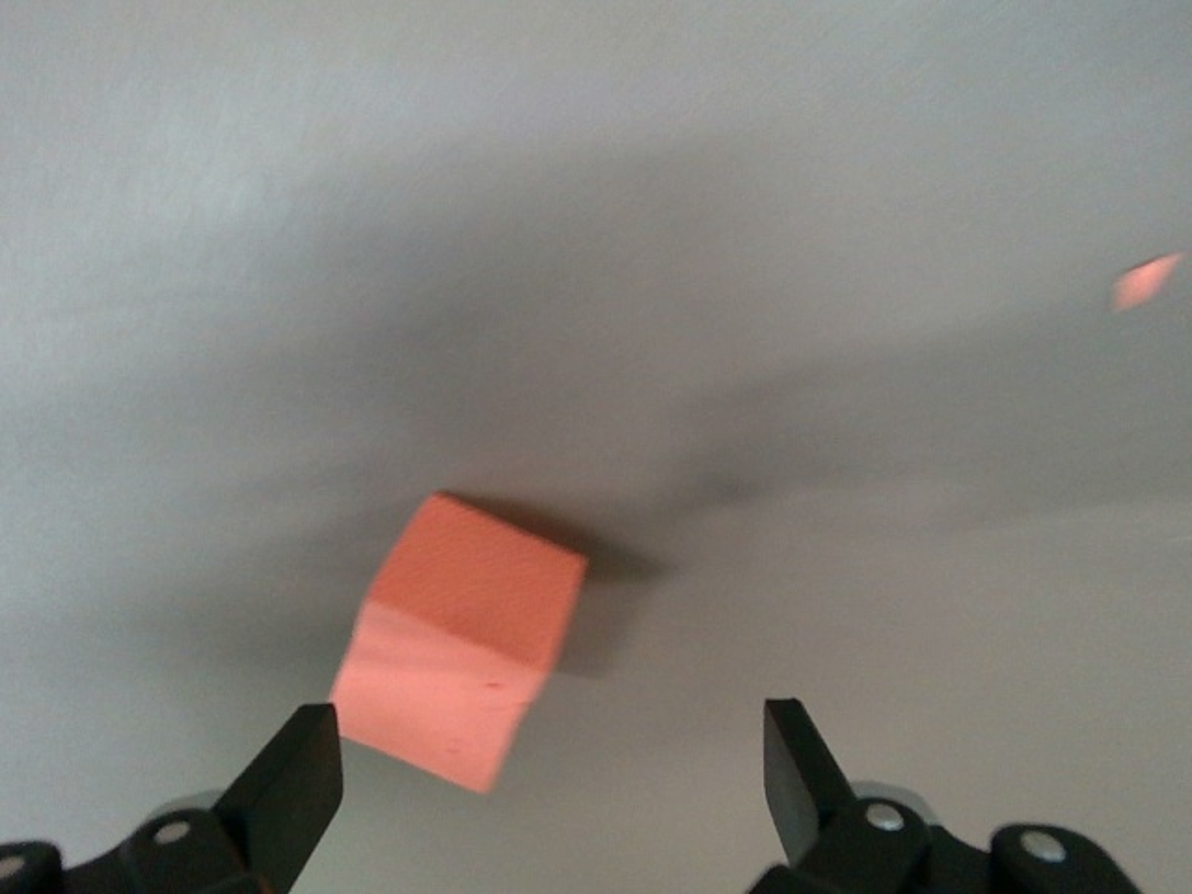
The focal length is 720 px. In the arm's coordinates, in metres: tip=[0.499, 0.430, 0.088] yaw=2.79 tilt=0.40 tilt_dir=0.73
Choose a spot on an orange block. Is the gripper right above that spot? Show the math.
Orange block: pixel (460, 624)
Spot straight below the gripper: (621, 497)
Gap right in the image ≈ -0.039 m
Gap up in the image ≈ -0.016 m
Image right, in the arm's axes = (cos(yaw), sin(yaw)) = (cos(2.79), sin(2.79)) = (-0.939, 0.344)
Image up, in the arm's axes = (-sin(yaw), cos(yaw)) = (-0.344, -0.939)
Move = gap right × image right + gap up × image up = -0.039 × (-0.939, 0.344) + (-0.016) × (-0.344, -0.939) = (0.042, 0.002) m
Goal = tip + move = (0.499, 0.430) + (0.042, 0.002) = (0.541, 0.432) m
Distance to move = √(0.042² + 0.002²) = 0.042 m
Lined up (within 0.02 m)? 0.042 ≥ 0.02, so no
